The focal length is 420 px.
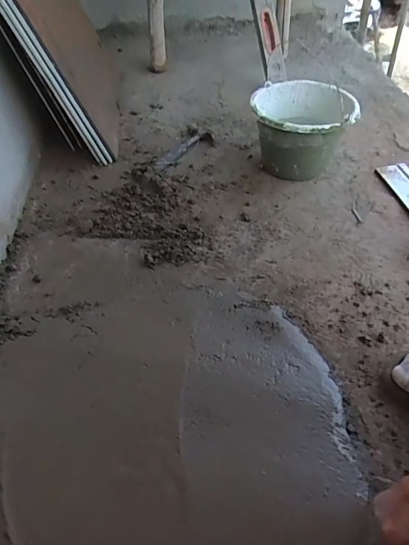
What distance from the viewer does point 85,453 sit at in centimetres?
56.8

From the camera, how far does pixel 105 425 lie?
0.59m

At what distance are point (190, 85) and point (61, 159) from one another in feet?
1.80

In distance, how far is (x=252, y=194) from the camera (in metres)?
0.98

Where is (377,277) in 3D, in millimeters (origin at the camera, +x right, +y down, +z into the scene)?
(319, 9, 775)

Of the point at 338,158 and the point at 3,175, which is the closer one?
the point at 3,175

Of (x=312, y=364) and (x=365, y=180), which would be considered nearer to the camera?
(x=312, y=364)

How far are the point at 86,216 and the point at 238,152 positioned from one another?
42.2 cm

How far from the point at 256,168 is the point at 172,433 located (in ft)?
2.28

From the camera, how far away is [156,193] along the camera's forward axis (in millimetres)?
983

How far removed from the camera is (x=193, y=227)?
898mm

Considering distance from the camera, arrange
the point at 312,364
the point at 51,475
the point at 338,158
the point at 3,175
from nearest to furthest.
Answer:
1. the point at 51,475
2. the point at 312,364
3. the point at 3,175
4. the point at 338,158

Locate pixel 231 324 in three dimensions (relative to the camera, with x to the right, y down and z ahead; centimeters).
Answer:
(4.6, 8.7, 70.6)

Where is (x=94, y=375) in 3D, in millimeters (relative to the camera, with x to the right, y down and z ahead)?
(-171, 159, 649)

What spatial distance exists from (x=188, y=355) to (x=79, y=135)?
698 mm

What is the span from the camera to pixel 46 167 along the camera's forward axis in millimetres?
1102

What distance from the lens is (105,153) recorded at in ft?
3.59

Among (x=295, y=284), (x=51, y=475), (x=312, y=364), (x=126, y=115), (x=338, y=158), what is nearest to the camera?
(x=51, y=475)

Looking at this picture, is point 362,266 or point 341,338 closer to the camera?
point 341,338

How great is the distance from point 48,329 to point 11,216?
35.6 cm

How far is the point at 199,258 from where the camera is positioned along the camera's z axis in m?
0.83

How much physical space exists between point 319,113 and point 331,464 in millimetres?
840

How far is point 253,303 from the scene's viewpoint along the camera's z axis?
0.73m
